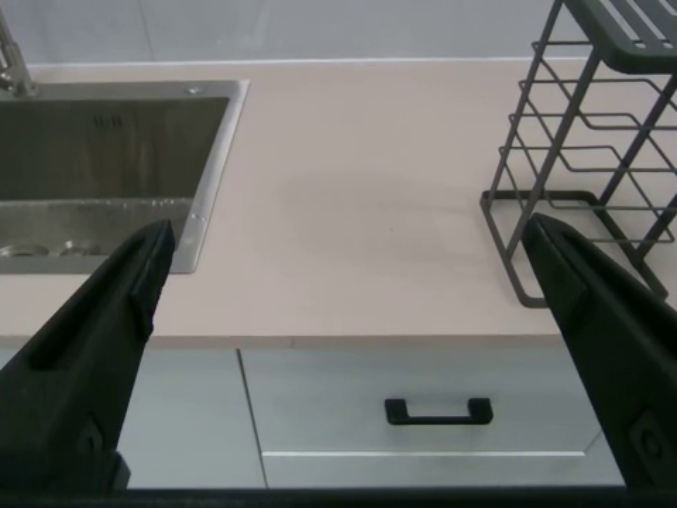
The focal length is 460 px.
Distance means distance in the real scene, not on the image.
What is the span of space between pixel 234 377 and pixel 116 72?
57.7 centimetres

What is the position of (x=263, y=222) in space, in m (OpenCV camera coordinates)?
(-0.072, -0.030, 0.436)

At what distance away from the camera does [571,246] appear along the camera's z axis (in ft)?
0.370

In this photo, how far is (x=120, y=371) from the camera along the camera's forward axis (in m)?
0.091

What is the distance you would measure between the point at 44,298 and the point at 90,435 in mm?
340

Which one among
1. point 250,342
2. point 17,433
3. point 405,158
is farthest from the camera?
point 405,158

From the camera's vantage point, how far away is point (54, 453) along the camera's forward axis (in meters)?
0.065

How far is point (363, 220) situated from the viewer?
44.1 cm

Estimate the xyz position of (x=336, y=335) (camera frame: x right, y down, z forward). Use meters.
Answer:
(-0.002, 0.059, 0.336)

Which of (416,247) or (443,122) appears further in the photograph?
(443,122)

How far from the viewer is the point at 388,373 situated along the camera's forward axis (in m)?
0.395

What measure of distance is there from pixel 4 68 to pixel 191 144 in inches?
10.40

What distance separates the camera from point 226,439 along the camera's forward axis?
46.8 centimetres

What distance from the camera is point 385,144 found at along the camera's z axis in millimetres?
553

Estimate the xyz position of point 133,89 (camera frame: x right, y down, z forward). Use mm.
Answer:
(-300, -240, 666)

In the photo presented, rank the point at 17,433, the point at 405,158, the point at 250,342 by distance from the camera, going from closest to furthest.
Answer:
1. the point at 17,433
2. the point at 250,342
3. the point at 405,158

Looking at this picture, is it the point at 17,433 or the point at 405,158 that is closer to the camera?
the point at 17,433

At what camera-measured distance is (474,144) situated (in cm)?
55.6

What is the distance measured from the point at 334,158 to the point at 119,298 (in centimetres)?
45.0

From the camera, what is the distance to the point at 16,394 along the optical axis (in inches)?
2.74

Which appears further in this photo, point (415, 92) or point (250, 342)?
point (415, 92)

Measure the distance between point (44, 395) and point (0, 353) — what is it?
369mm
